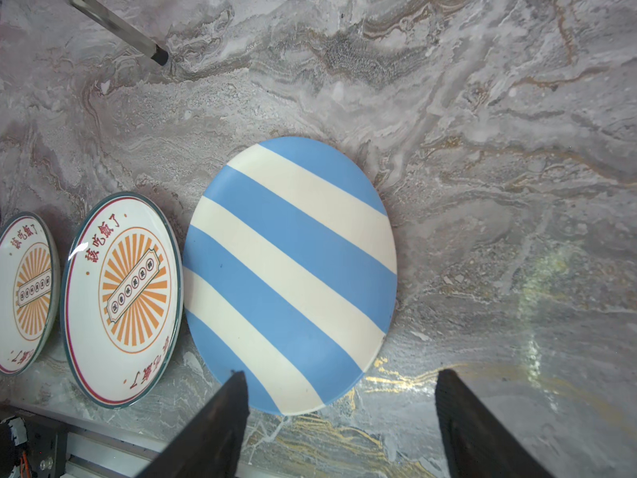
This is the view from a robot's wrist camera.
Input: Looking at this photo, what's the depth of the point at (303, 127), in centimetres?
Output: The camera is 23.0 centimetres from the point at (303, 127).
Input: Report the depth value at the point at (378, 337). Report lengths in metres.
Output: 0.176 metres from the camera.
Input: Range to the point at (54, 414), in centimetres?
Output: About 37.2 centimetres from the camera.
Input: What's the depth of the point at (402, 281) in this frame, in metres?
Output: Around 0.183 metres.
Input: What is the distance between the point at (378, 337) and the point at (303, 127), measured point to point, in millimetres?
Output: My estimate is 169 millimetres.
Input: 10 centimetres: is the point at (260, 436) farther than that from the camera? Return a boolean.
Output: true
